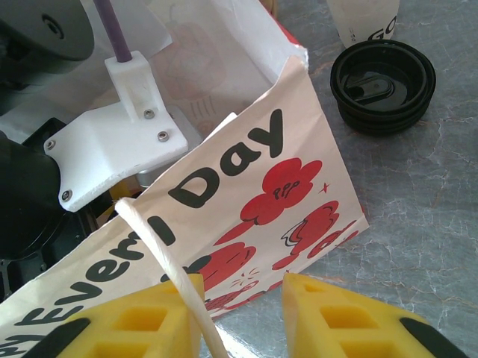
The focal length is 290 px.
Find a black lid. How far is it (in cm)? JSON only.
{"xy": [382, 80], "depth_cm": 28.8}
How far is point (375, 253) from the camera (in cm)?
28.3
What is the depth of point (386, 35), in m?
0.335
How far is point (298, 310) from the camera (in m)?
0.071
